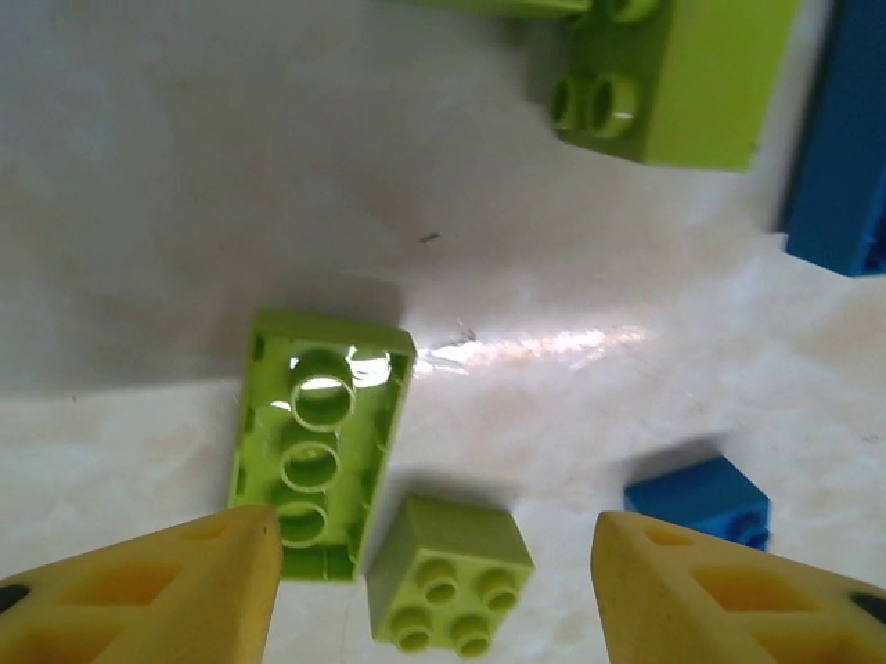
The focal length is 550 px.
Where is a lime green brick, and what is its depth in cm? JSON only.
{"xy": [669, 83], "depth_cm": 7.6}
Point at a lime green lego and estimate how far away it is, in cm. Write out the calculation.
Position in the image: (327, 381)
Opposite edges: (239, 436), (385, 461)
Size in the image = sqrt((385 - 239)^2 + (461 - 436)^2) = 148 px
True size: about 3.0 cm
Depth = focal length * true size / size in the image = 550 * 3.0 / 148 = 11.1 cm
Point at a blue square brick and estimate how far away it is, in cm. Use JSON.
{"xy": [709, 498], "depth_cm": 14.3}
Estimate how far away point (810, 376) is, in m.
0.148
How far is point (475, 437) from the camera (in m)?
0.136
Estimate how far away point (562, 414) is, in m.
0.138
